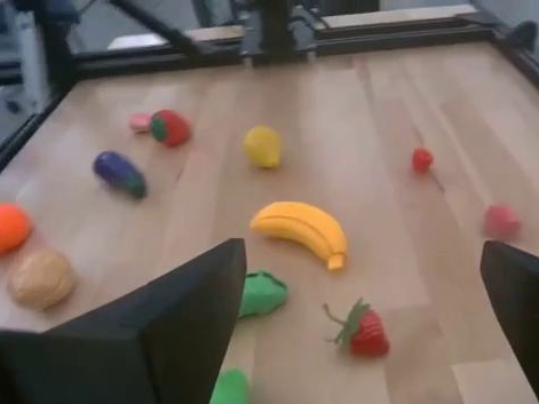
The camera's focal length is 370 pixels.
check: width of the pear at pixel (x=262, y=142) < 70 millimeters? Yes.
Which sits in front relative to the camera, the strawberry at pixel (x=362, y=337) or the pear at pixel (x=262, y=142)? The strawberry.
